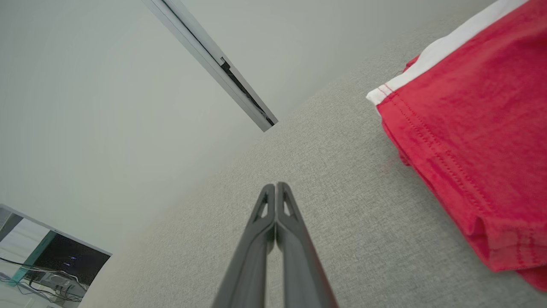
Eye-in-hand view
[request] The surface at x=485, y=294: less than 3 inches from camera? Format: JSON
[reply] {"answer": false}
[request] i need the depth for the surface at x=247, y=70
(in inches) Format: JSON
[reply] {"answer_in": 24.9}
[request] Find the real distance, not the image one, between the surface at x=411, y=98 and the surface at x=485, y=294. (in inches) Format: JSON
[reply] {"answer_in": 4.9}
[request] depth of the surface at x=455, y=23
(in inches) Format: JSON
[reply] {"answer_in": 10.4}
[request] Relative to the camera, is the surface at x=411, y=98 nearer than the surface at x=344, y=152? Format: JSON
[reply] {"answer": true}
[request] Is the surface at x=260, y=118 more remote from the camera than the surface at x=481, y=246? Format: JSON
[reply] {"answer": true}
[request] Please estimate how far the surface at x=455, y=23 lies from the surface at x=247, y=70. (in inches) Format: JSON
[reply] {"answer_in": 19.6}
